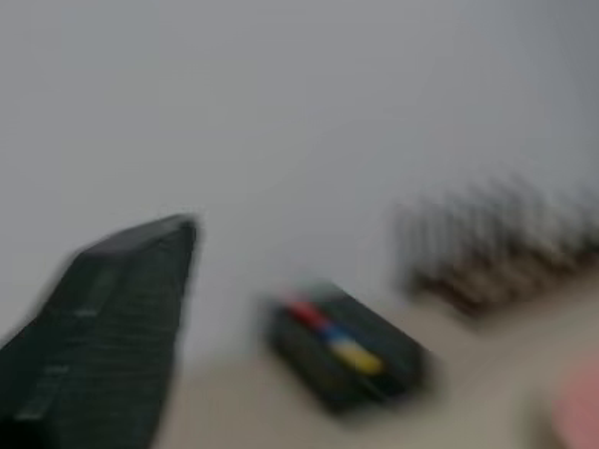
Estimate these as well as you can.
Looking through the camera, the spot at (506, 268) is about 0.693 meters away.
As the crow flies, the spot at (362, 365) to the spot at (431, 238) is 0.286 meters.
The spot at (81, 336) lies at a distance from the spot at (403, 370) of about 0.449 meters.
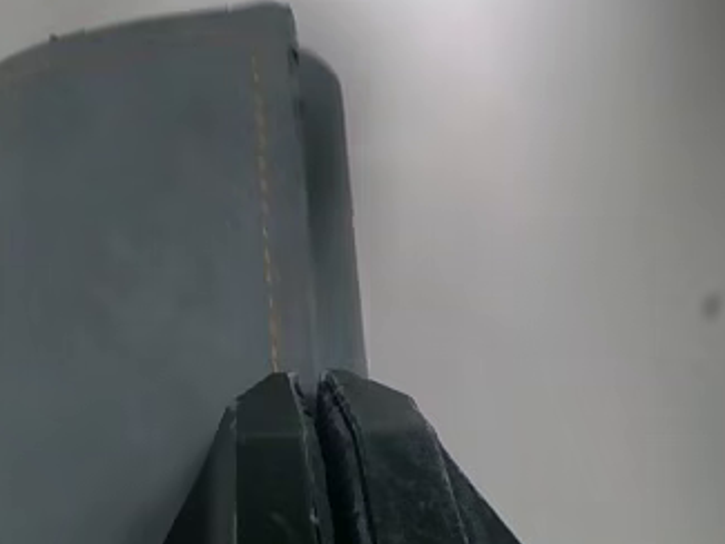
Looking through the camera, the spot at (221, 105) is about 0.119 meters away.
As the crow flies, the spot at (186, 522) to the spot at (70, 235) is 0.056 meters.
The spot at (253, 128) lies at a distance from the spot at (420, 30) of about 0.070 meters.
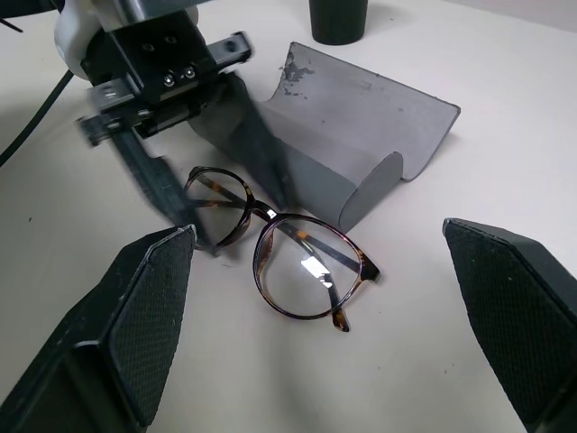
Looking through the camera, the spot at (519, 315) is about 0.069 meters away.
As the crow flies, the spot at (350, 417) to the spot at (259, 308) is 0.061 meters.
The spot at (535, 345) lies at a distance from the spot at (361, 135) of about 0.201 meters.
